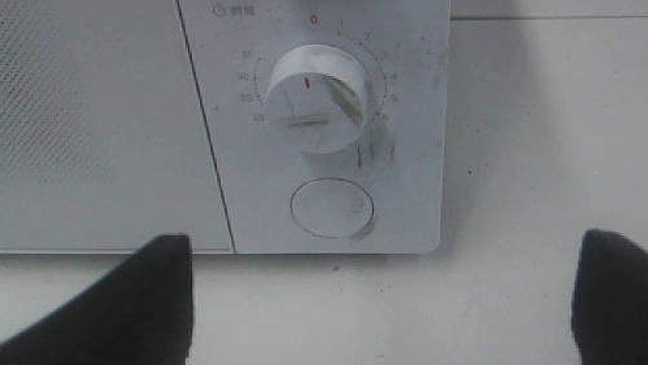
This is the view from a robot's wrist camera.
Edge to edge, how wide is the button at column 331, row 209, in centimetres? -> around 3.5 cm
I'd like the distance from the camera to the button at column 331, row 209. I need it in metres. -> around 0.280 m
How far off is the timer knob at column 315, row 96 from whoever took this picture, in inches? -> around 8.8 in
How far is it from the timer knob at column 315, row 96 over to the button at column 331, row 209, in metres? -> around 0.074 m
